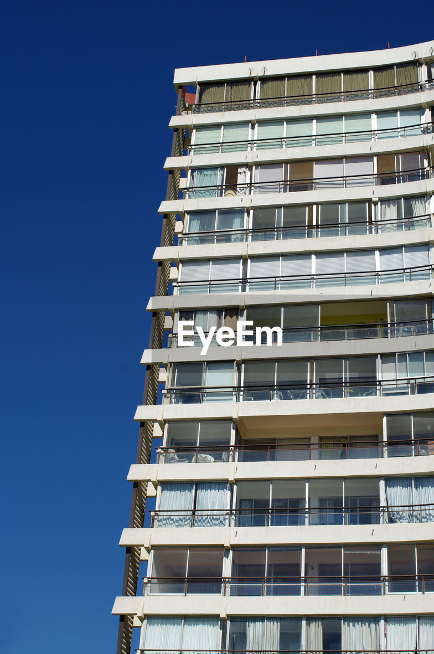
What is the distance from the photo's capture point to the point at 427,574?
124ft

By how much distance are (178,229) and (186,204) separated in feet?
4.85

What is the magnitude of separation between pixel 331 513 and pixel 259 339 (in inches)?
387

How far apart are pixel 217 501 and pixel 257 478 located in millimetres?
2102

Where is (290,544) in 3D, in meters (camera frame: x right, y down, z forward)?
(3.19, 9.43, 39.61)

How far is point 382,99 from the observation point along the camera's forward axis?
5248 cm

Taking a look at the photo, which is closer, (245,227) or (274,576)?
(274,576)

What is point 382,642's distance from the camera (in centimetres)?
3644

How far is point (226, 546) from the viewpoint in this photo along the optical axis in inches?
1568

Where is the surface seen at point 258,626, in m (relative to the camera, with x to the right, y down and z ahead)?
(1.71, 12.43, 37.81)

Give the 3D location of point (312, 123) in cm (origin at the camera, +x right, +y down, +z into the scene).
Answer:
(559, -1192, 5352)

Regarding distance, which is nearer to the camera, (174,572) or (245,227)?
(174,572)

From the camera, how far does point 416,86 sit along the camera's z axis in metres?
52.8

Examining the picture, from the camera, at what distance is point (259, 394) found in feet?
145

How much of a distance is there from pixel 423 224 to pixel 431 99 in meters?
8.36

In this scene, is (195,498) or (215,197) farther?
(215,197)

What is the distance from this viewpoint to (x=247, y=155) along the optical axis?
52592 millimetres

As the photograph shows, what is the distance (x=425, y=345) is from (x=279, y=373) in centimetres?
716

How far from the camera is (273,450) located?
42603mm

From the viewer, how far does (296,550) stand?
130 ft

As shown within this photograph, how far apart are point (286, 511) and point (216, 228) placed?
1700cm
